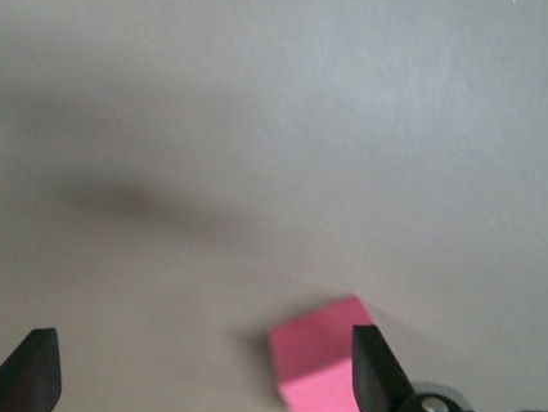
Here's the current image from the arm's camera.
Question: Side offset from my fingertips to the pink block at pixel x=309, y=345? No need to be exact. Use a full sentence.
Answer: For the fingers to line up with the pink block at pixel x=309, y=345, the hand should shift 0.05 meters right.

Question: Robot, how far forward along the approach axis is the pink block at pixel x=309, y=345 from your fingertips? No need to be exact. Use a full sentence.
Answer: The pink block at pixel x=309, y=345 lies ahead of the gripper tips, along the gripper axis, by 0.10 meters.

